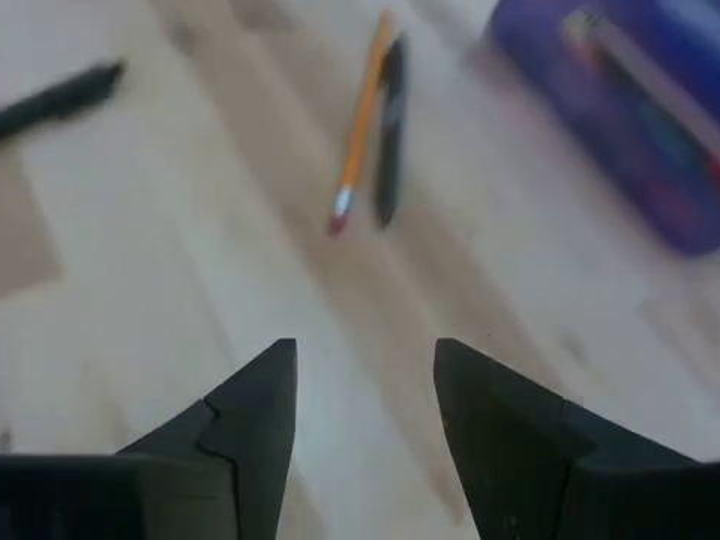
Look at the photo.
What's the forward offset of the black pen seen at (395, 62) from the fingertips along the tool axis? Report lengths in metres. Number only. 0.218
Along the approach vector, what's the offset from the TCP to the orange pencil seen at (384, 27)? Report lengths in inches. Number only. 9.7
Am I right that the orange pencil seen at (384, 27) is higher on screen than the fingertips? yes
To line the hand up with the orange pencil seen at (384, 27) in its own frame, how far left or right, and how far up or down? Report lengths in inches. right 1.1, up 3.7
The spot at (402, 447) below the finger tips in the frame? yes
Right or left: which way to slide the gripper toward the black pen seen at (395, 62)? right
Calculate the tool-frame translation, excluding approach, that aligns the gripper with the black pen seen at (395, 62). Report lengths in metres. right 0.032, up 0.072
